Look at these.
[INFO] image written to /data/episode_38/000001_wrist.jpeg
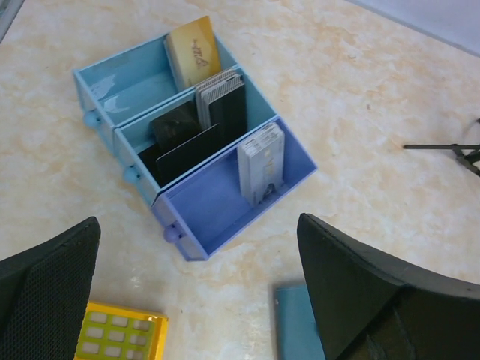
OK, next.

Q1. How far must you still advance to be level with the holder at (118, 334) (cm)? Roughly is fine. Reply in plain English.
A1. 1 centimeter forward.

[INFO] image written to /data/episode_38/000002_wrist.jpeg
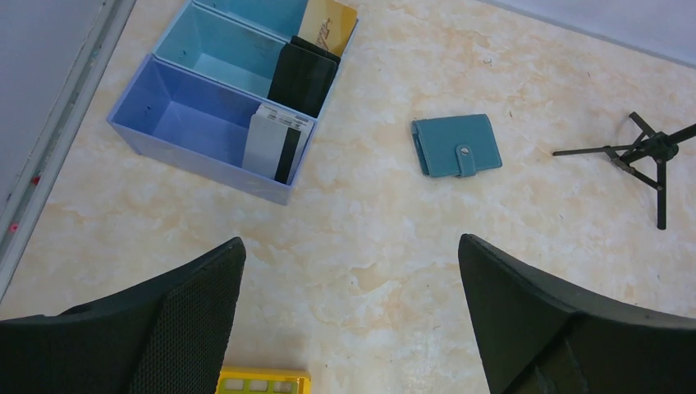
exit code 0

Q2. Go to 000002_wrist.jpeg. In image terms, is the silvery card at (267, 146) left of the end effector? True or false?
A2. True

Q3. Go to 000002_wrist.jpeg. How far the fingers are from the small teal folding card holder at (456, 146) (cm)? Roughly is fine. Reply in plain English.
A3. Close to 33 centimeters.

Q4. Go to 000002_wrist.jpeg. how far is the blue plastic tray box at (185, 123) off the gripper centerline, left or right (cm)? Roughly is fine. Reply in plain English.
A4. Approximately 18 centimeters left.

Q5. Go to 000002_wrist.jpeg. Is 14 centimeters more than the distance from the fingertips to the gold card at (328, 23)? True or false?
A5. False

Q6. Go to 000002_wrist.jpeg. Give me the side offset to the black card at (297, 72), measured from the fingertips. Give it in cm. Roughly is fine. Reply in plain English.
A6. About 6 centimeters left, I think.

